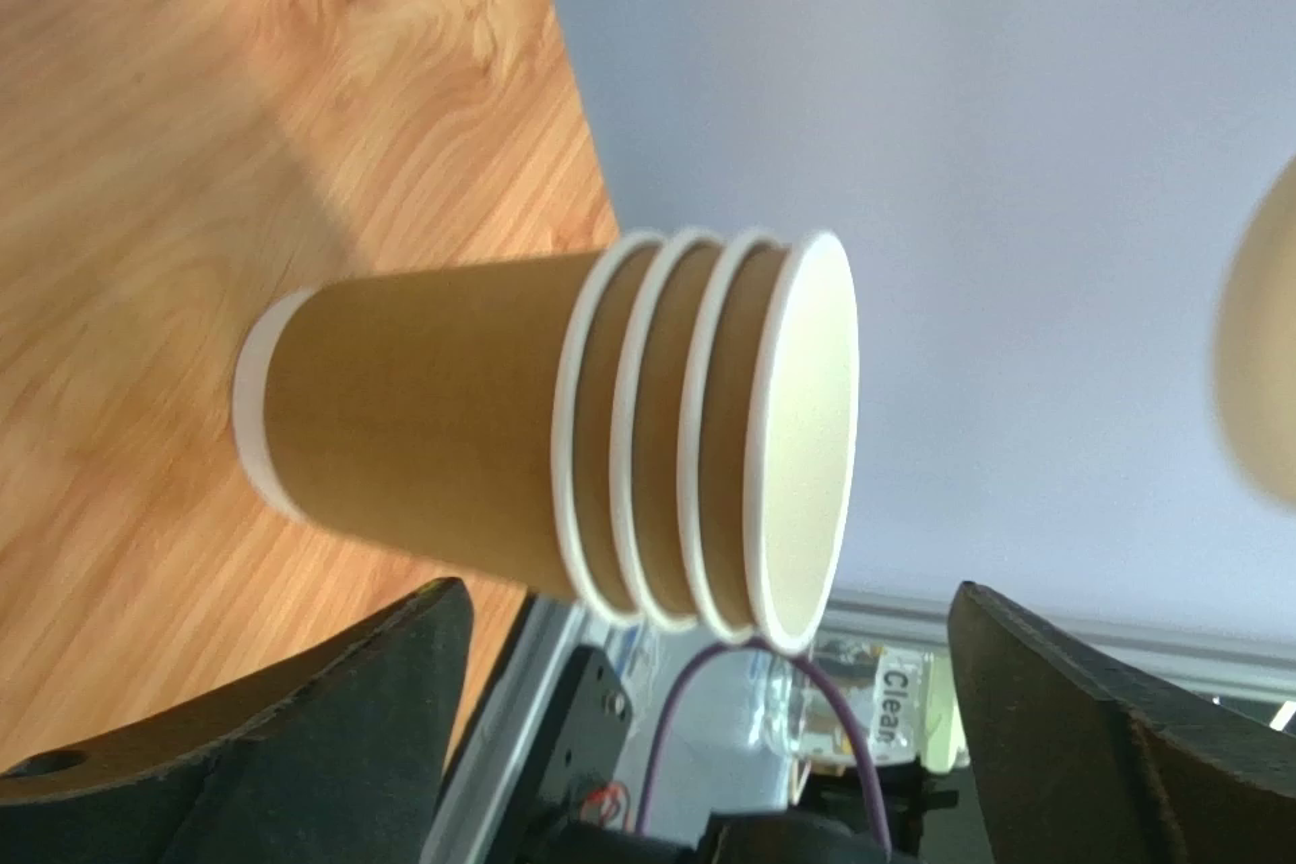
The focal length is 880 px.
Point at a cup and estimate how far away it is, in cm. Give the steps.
Position in the image: (667, 301)
Opposite edges: (646, 617), (671, 237)
Apparent size = √((671 − 646)² + (617 − 237)²) = 381 px
Real size ≈ 7.4 cm
Depth = focal length × real size ÷ apparent size = 880 × 7.4 ÷ 381 = 17.1 cm
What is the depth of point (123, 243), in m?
0.171
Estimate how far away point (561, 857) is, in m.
0.331
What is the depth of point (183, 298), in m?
0.185
